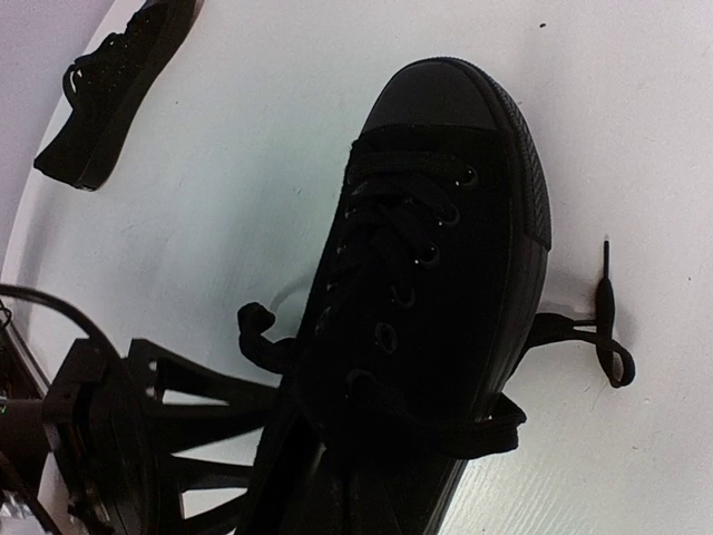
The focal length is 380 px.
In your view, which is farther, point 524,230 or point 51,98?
point 51,98

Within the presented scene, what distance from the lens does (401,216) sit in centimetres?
12.9

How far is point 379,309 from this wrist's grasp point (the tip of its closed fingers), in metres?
0.047

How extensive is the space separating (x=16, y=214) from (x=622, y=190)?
2.396ft

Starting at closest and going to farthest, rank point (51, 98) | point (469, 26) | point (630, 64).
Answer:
point (630, 64)
point (469, 26)
point (51, 98)

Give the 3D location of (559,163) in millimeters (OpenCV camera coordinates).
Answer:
(112, -56, 178)

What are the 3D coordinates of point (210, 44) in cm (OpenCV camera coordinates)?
(-12.9, -20.9, 30.1)

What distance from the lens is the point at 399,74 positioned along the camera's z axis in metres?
0.166

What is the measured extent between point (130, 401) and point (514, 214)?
0.148 meters

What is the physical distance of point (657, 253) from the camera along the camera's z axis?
15.3 centimetres

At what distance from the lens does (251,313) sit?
8.37 inches

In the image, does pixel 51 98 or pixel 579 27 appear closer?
pixel 579 27

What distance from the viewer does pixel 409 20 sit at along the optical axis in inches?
8.86

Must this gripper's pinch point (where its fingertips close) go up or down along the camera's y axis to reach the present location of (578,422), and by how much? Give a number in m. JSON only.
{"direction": "down", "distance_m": 0.026}

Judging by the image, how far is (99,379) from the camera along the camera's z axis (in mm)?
121

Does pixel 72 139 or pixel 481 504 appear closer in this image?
pixel 481 504

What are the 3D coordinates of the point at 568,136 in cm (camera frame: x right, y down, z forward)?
(12.0, -7.2, 17.8)

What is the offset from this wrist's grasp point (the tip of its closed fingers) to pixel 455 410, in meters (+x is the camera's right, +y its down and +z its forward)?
(0.030, -0.008, 0.014)

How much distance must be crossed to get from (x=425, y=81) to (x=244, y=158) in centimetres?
15.1

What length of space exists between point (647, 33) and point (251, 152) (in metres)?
0.285

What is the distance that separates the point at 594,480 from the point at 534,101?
0.208m

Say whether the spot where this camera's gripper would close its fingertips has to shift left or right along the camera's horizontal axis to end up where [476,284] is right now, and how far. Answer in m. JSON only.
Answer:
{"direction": "right", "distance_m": 0.038}

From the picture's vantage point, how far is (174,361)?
159 mm

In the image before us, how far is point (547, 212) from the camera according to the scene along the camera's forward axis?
0.136 metres

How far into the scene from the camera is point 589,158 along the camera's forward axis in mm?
172

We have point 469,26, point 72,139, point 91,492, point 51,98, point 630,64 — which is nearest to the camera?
point 91,492

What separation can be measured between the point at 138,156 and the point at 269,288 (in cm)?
20.3
